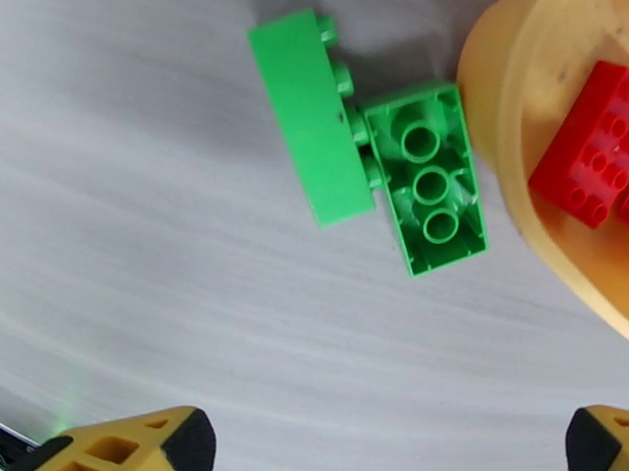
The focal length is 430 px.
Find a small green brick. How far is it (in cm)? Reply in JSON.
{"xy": [420, 143], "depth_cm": 14.0}
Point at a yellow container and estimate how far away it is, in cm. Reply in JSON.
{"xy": [531, 51], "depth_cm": 8.4}
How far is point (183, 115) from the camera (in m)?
0.137
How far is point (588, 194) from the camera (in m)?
0.158
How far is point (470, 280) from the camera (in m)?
0.192
